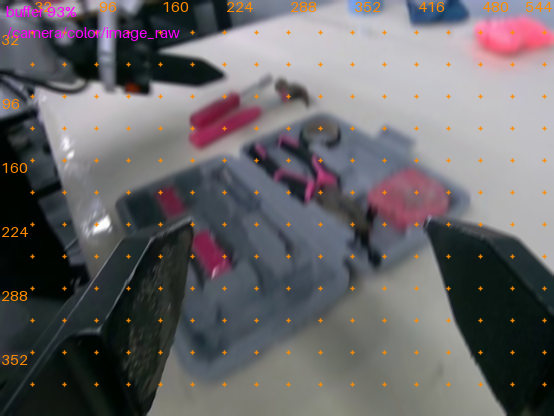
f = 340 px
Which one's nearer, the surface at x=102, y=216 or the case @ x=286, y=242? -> the case @ x=286, y=242
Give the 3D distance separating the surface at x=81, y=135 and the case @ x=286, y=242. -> 36.1 cm
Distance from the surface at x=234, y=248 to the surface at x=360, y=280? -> 9.6 cm
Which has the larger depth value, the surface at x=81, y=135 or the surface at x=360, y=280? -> the surface at x=81, y=135
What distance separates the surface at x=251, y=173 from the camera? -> 31.6 cm
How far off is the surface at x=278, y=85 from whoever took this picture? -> 46.4 cm
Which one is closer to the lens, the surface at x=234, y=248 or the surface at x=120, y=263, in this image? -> the surface at x=120, y=263
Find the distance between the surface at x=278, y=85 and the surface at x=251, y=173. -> 20.2 cm
